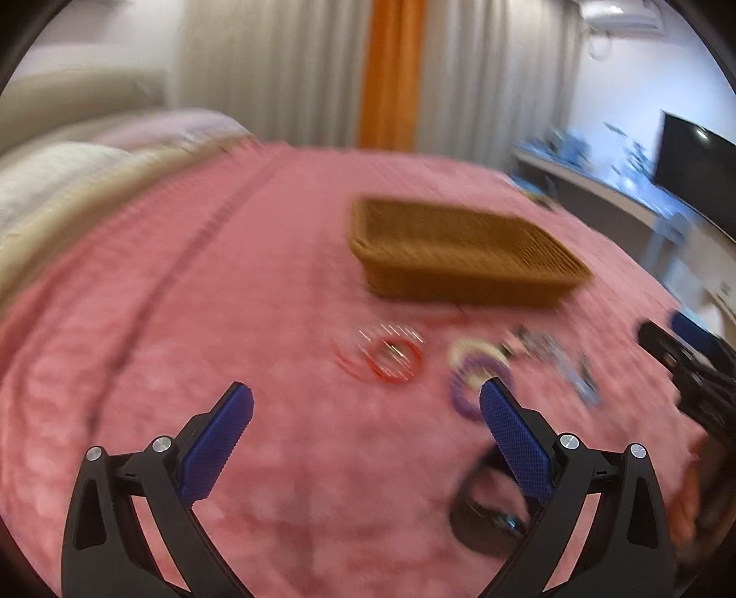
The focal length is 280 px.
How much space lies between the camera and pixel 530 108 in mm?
1622

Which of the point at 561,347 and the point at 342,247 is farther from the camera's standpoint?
the point at 342,247

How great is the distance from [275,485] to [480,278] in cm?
22.9

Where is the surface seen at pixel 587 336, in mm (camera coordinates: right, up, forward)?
(264, -38, 266)

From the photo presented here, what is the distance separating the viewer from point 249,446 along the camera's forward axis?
150 mm

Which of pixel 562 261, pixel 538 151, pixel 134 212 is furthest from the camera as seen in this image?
pixel 538 151

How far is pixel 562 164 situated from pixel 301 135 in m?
1.77

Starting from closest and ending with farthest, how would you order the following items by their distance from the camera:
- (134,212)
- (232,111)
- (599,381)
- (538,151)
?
1. (599,381)
2. (134,212)
3. (232,111)
4. (538,151)

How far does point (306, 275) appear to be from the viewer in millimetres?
312

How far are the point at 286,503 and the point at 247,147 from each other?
129.4 centimetres

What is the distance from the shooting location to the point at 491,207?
2.133ft

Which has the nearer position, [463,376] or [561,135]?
[463,376]

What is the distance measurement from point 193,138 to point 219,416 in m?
0.90

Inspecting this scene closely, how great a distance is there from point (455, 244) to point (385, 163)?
76.8 cm

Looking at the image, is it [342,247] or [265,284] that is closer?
[265,284]

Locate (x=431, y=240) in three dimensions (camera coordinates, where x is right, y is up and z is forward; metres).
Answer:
(0.092, 0.093, 0.395)

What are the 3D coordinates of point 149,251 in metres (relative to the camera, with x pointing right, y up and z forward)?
(-0.305, 0.074, 0.304)

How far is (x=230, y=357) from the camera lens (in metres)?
0.21

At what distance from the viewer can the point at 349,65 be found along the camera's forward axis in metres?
1.39

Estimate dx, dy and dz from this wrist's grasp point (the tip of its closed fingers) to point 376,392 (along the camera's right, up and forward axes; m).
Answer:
(0.007, -0.028, 0.067)

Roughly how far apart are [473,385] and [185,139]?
895mm

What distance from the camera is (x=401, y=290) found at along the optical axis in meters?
0.27

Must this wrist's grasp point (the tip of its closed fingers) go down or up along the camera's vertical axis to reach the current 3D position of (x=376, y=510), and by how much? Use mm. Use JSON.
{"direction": "down", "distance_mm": 80}

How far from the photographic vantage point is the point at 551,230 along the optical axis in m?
0.59

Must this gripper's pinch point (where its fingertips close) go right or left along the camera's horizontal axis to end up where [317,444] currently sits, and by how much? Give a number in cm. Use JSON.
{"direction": "left", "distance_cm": 3.1}

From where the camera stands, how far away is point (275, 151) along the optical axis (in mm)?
1041

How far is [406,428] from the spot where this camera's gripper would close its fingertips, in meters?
0.07
